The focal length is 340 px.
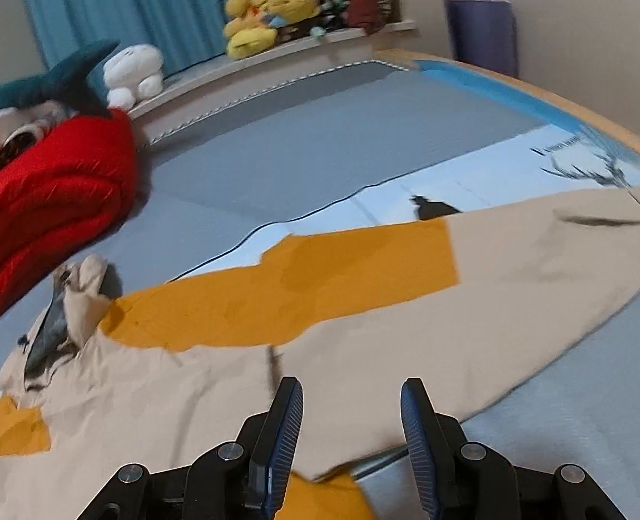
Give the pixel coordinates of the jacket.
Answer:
(181, 397)

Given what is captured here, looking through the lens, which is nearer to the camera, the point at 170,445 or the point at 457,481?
the point at 457,481

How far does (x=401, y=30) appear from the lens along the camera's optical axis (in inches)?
38.32

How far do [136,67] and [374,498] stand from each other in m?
1.206

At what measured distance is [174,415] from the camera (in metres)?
0.267

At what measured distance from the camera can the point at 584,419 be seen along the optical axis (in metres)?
0.178

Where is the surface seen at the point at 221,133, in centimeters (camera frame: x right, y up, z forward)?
(-25.4, 32.5, 81.1)

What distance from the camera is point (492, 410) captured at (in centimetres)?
21.1

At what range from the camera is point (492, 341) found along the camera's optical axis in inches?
9.50

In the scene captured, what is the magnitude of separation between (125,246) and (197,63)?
4.191ft

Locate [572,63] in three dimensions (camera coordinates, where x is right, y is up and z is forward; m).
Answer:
(0.678, 0.581, 0.646)

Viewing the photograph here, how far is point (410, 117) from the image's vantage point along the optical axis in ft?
1.987

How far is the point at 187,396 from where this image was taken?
0.278 meters

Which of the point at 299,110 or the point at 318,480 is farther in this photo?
the point at 299,110

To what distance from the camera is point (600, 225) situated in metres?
0.298

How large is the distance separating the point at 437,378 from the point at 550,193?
0.994 ft

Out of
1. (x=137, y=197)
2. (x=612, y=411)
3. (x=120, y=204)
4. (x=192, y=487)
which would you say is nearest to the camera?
(x=192, y=487)

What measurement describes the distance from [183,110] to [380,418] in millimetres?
1055
